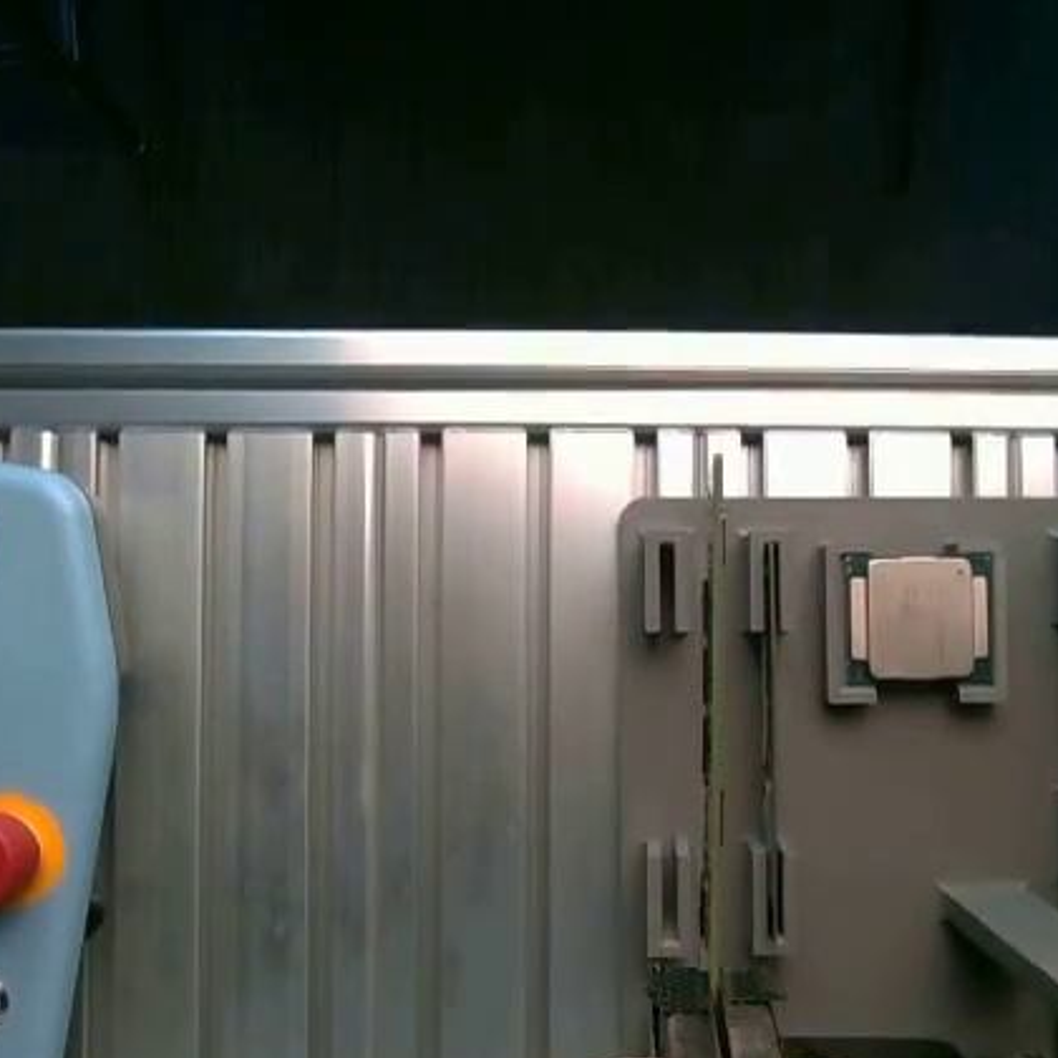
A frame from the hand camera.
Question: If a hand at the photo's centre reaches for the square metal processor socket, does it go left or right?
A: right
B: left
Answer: A

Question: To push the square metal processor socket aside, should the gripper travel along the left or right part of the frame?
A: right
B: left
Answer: A

